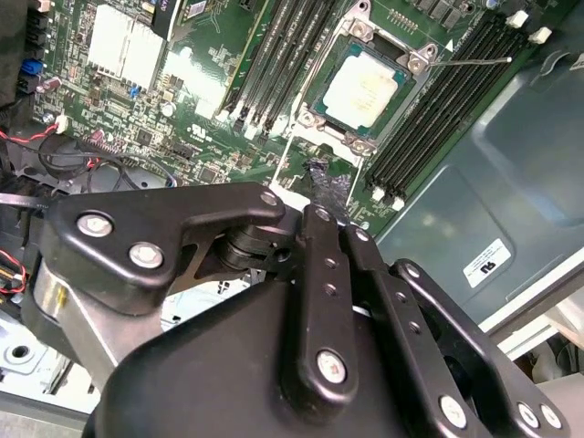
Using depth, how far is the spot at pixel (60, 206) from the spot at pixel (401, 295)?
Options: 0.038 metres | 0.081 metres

0.081 metres

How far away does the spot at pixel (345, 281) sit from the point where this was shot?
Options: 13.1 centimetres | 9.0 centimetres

9.0 centimetres

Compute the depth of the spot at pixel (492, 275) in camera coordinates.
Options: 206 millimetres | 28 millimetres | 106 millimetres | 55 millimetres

206 millimetres

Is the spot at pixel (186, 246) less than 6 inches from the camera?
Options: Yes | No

Yes

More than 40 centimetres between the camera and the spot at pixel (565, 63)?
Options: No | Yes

No

